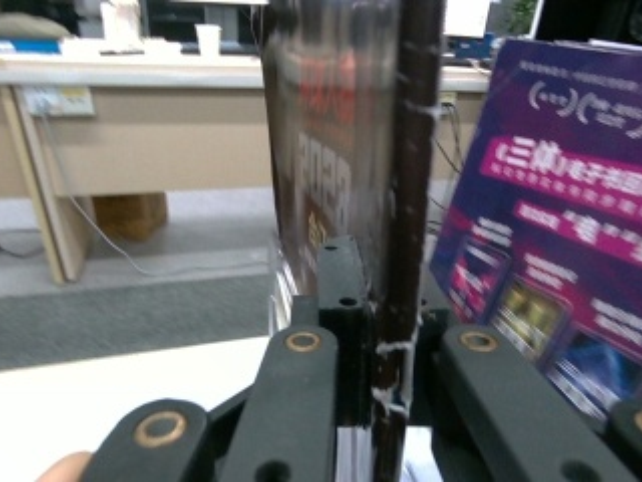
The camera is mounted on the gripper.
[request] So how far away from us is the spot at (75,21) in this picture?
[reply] 3.47 m or so.
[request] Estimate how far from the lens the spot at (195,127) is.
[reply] About 1.40 m.
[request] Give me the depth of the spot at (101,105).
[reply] 1.30 m, roughly.
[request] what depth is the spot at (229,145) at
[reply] 1.46 m or so.
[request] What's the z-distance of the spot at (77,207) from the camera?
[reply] Around 1.53 m.
